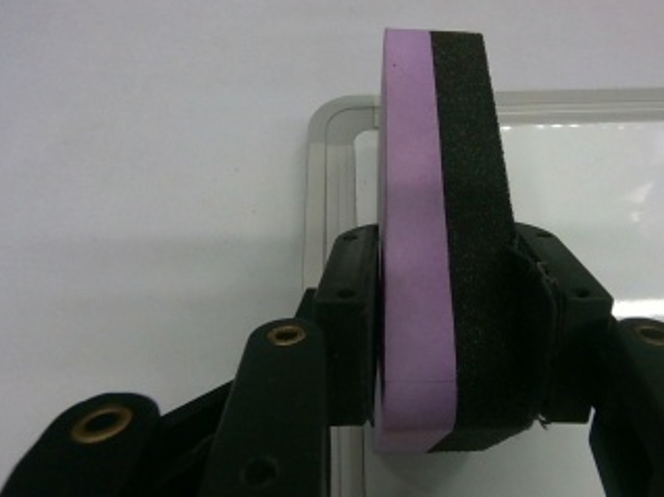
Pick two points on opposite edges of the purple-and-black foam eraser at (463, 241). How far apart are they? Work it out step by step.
Physical span ≈ 2.5 cm
Edges: (381, 240), (512, 243)
Apparent span = √((512 - 381)² + (243 - 240)²) = 131 px
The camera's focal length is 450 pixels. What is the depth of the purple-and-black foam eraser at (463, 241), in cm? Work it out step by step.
Depth = focal length · physical span / apparent span = 450 · 2.5 / 131 = 8.6 cm
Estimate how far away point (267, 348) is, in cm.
6.7
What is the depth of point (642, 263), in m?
0.15
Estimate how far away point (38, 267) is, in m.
0.15
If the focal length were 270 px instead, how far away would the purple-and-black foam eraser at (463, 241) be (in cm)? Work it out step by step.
Depth = focal length · physical span / apparent span = 270 · 2.5 / 131 = 5.2 cm
